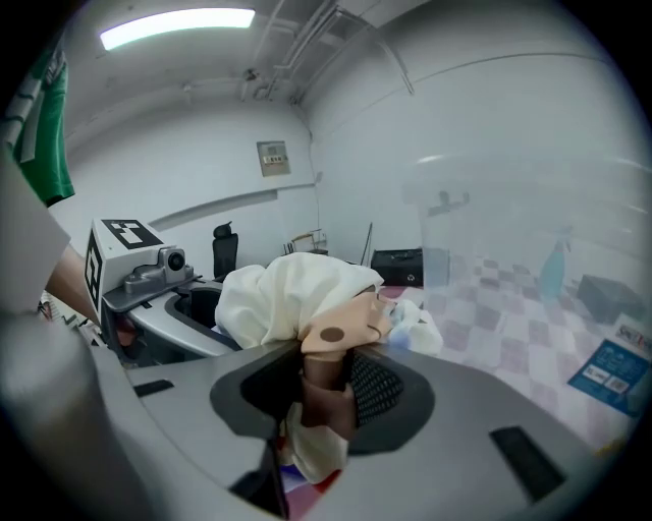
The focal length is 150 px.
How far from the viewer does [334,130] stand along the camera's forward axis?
1758 mm

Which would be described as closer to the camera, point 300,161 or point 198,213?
point 198,213

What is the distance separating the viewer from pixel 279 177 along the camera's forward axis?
2.160 metres

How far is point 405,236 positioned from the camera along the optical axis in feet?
5.169

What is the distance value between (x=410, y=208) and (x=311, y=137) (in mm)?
2034

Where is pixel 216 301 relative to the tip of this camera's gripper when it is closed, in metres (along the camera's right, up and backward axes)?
(-0.110, 0.011, -0.039)

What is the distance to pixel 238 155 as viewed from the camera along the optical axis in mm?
1752

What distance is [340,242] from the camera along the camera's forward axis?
2501 millimetres

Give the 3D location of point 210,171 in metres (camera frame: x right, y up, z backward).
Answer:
(-1.528, 1.243, -1.608)

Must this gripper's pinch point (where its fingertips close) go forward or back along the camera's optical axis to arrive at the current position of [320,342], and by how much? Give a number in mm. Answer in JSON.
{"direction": "back", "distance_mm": 23}

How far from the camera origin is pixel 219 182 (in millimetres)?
1719

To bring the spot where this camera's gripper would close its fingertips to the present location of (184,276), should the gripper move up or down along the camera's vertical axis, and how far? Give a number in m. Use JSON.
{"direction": "up", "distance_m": 0.040}

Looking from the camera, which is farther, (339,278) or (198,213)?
(198,213)

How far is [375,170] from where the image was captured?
1.564m

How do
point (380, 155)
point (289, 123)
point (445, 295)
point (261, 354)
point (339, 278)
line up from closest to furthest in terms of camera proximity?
1. point (261, 354)
2. point (339, 278)
3. point (445, 295)
4. point (380, 155)
5. point (289, 123)

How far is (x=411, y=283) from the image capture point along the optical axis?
1.428 feet

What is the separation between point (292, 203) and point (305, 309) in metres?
2.549

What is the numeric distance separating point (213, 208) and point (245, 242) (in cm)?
67.2

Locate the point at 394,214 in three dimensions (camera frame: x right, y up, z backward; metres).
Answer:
(0.790, 0.552, -1.586)

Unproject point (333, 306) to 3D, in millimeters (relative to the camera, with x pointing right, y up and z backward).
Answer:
(6, -26, -92)

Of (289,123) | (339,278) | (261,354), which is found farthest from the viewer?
(289,123)

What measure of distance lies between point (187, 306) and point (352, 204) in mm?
2149

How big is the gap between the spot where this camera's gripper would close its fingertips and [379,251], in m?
0.522

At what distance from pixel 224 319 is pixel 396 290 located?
17.83 inches

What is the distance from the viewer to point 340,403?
0.073 meters

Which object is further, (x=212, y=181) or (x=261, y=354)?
(x=212, y=181)

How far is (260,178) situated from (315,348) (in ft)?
8.240
